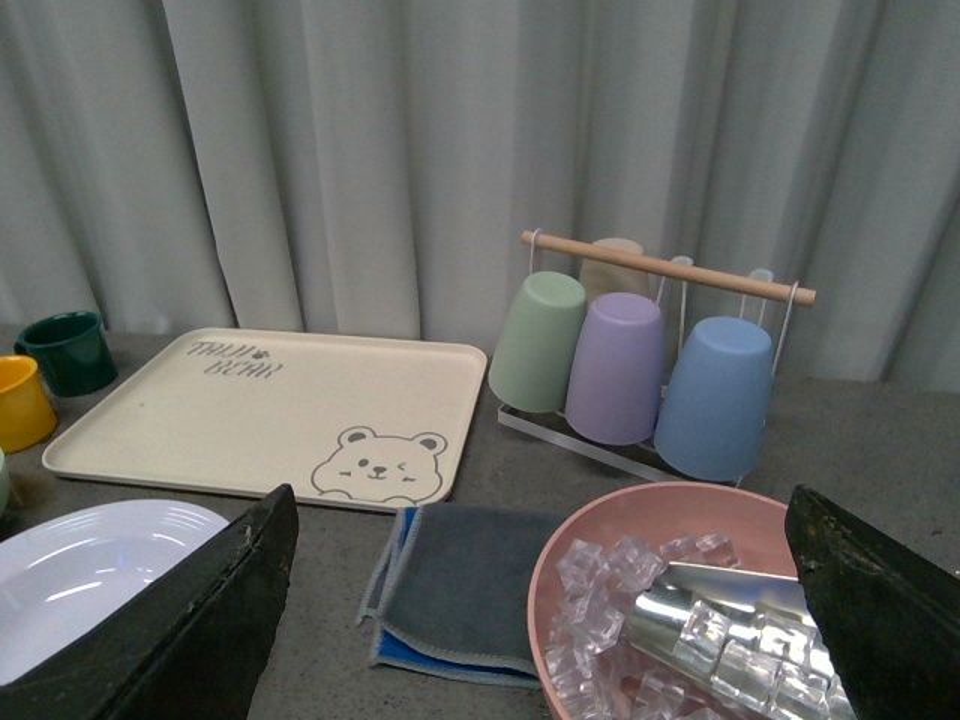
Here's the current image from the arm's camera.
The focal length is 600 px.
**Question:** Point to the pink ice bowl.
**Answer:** (662, 512)

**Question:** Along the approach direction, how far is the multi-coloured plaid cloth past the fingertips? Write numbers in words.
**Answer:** not in this picture

